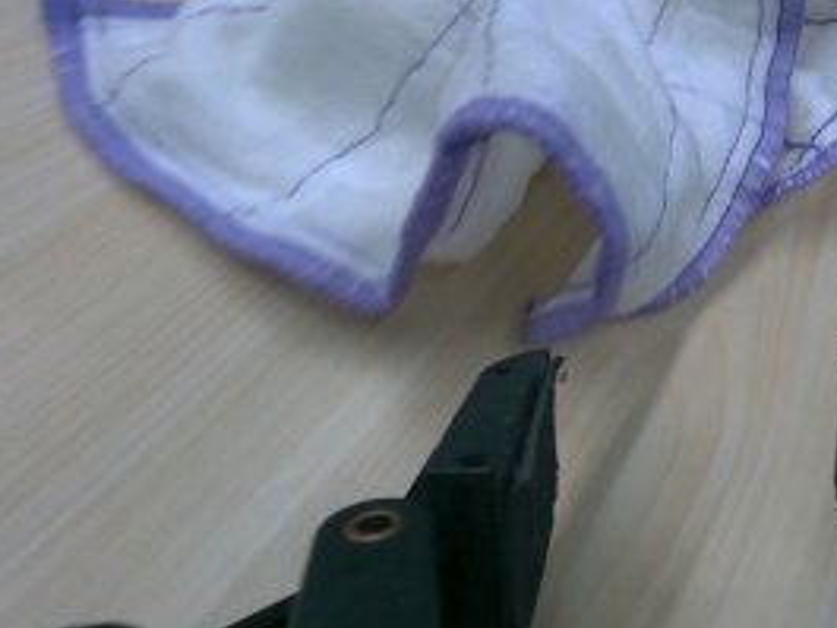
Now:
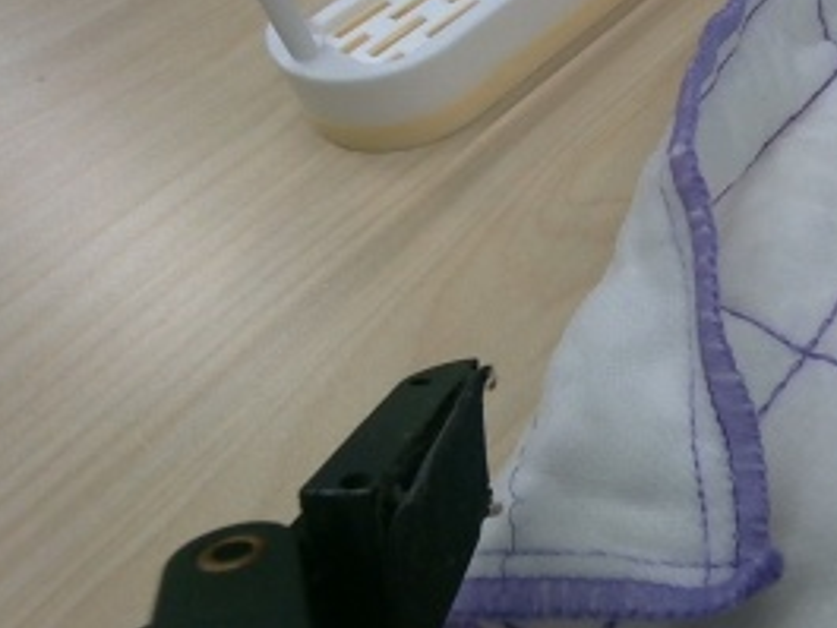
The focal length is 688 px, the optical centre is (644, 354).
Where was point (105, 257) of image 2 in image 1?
out of view
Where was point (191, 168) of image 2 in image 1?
out of view
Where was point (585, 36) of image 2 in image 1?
out of view
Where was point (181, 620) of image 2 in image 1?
on the gripper
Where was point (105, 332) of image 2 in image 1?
out of view
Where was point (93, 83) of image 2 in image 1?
out of view
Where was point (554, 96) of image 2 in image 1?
out of view
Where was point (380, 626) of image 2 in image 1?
on the gripper
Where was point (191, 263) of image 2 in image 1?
out of view
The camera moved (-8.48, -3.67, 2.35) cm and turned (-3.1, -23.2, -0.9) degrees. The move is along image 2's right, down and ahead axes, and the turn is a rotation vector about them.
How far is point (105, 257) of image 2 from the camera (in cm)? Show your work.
In image 1: out of view, so can't triangulate
Estimated depth ≈ 18.8 cm
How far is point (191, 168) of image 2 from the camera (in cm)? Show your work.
In image 1: out of view, so can't triangulate
Estimated depth ≈ 20.4 cm
